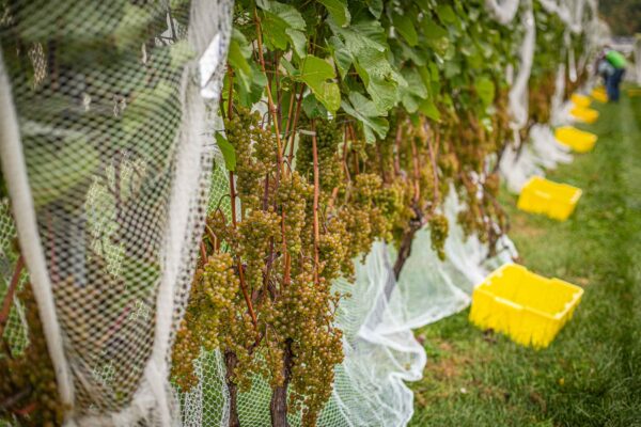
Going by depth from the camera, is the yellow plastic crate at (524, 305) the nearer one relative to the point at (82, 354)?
no
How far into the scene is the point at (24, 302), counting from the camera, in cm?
approximately 199.8 cm
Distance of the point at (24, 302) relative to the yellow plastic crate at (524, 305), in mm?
approximately 2570 mm
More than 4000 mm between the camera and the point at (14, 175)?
no
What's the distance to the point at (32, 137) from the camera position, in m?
approximately 1.898 m
